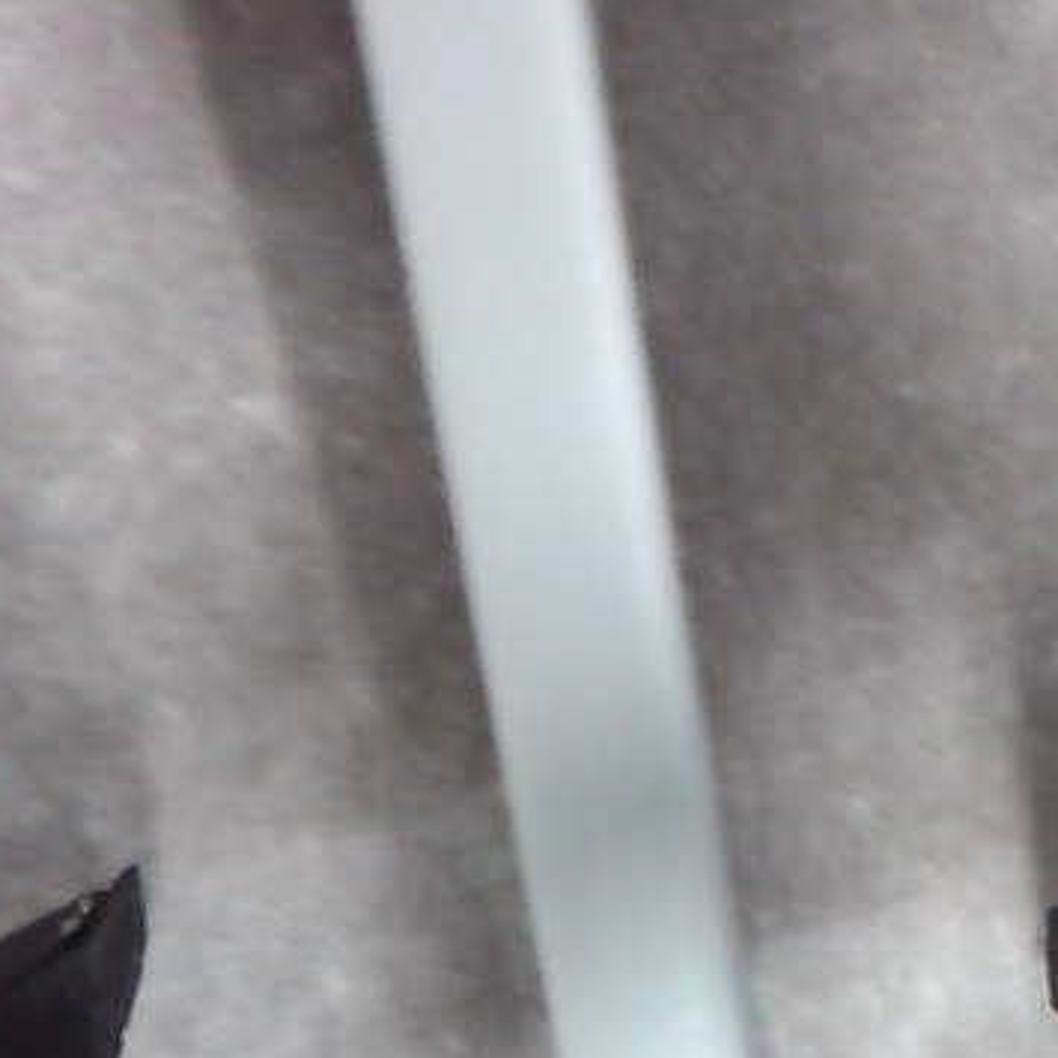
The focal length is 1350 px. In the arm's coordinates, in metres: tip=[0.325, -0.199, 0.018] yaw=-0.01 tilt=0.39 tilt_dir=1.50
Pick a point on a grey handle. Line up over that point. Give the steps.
Grey handle: at (567, 675)
Spot straight below the gripper: (605, 916)
Offset right in the picture ≈ -0.003 m
Offset up in the picture ≈ 0.024 m
Picture right, in the arm's axes = (cos(yaw), sin(yaw)) = (cos(-0.01), sin(-0.01)) = (1.000, -0.010)
Picture up, in the arm's axes = (-sin(yaw), cos(yaw)) = (0.010, 1.000)
Move = offset right × picture right + offset up × picture up = -0.003 × (1.000, -0.010) + 0.024 × (0.010, 1.000) = (-0.003, 0.024) m
Target = tip + move = (0.325, -0.199) + (-0.003, 0.024) = (0.322, -0.175) m
Distance to move = √((-0.003)² + 0.024²) = 0.024 m
Already lined up (within 0.02 m)? 0.024 ≥ 0.02, so no
